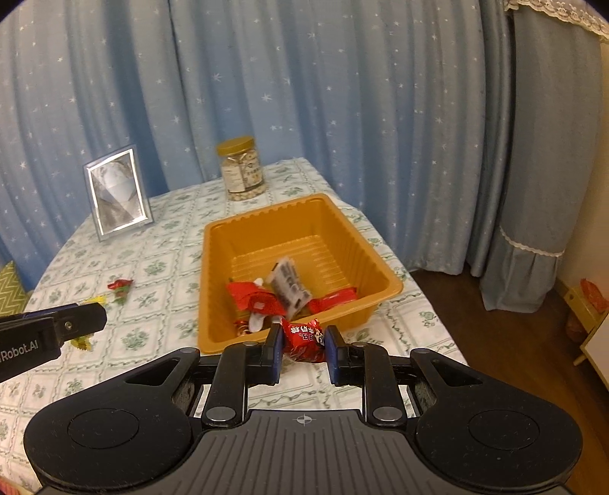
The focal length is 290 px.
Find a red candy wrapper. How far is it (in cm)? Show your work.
Pixel: (303, 339)
Endpoints: (303, 324), (303, 361)
Apparent span = 361 - 324 = 37 px
Actual span ≈ 1.8 cm
Distance = focal length × actual span / apparent span = 290 × 1.8 / 37 = 14.1 cm
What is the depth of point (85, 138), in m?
0.681
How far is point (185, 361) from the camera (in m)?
0.080
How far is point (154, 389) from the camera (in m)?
0.061
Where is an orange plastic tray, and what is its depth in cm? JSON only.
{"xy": [307, 229], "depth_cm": 49.0}
